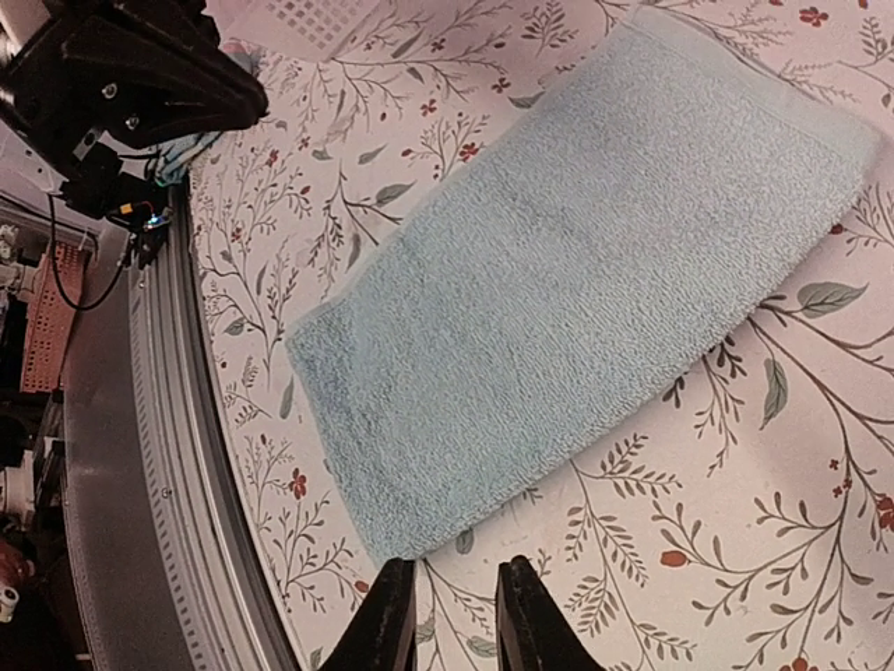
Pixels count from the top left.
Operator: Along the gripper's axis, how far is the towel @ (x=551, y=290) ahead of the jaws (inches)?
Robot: 5.6 inches
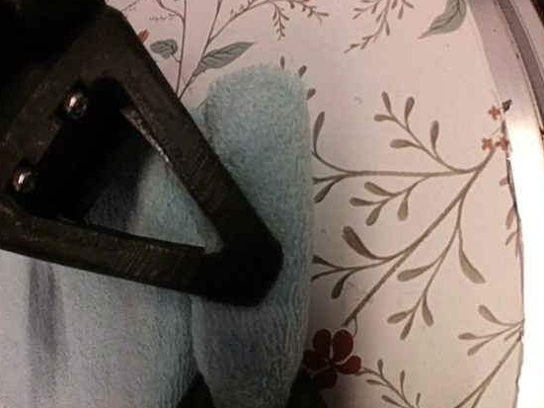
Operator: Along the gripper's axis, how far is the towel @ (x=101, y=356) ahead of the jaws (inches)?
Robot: 0.9 inches
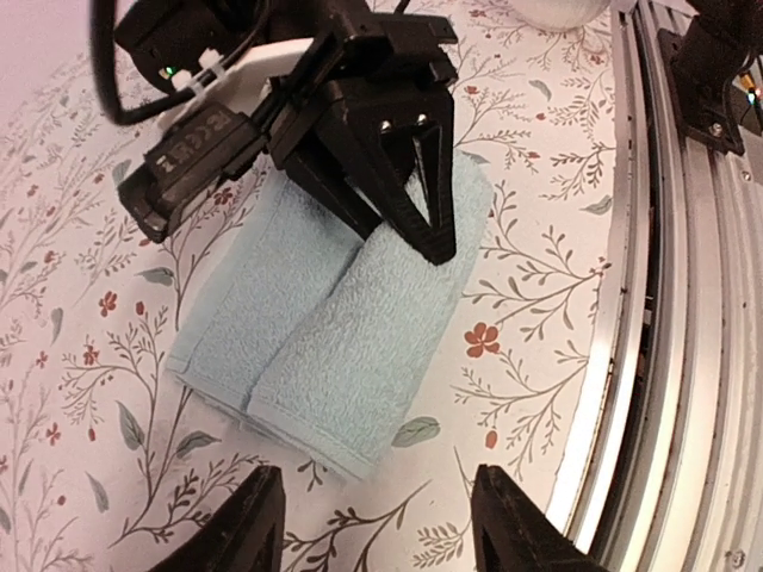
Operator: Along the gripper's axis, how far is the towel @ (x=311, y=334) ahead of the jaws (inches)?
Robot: 2.7 inches
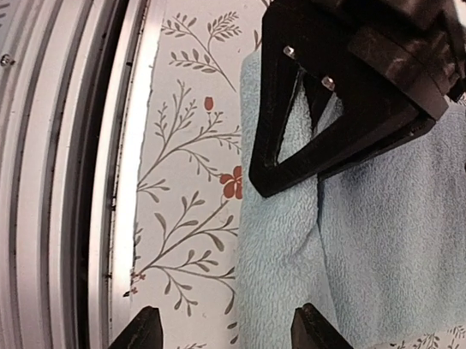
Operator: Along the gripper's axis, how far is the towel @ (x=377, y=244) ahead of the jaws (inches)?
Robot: 2.3 inches
